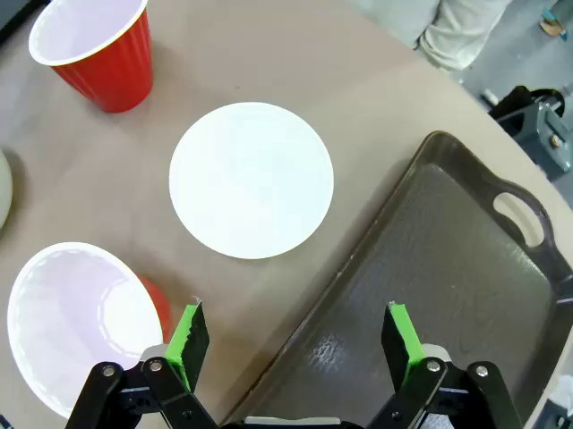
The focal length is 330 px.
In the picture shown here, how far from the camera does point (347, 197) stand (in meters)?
0.274

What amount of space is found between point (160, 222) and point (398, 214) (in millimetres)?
202

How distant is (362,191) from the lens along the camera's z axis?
0.277m

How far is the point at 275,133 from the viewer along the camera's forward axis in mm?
223

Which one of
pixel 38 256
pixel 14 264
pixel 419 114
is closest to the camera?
pixel 38 256

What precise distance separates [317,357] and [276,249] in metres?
0.105

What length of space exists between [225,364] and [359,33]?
0.352m

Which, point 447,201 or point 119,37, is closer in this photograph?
point 119,37

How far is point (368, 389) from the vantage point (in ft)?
0.806

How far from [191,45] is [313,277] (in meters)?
0.252

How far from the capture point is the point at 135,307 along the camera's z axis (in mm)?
228

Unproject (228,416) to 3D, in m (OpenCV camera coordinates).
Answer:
(-0.049, 0.154, 0.221)

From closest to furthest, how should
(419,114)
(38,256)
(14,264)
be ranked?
(38,256), (14,264), (419,114)

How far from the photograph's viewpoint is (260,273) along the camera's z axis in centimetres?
25.1

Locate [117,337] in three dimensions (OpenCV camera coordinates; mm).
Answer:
(-137, 92, 222)

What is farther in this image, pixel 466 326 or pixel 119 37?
pixel 466 326

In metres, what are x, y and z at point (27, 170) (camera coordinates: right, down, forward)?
(-0.252, -0.049, 0.235)

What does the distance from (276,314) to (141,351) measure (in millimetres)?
113

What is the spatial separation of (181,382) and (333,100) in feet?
0.893

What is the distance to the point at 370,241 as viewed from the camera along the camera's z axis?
0.876 ft

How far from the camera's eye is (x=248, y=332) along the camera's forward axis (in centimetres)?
24.2

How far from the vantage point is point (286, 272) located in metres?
0.255

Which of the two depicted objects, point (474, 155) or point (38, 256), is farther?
point (474, 155)
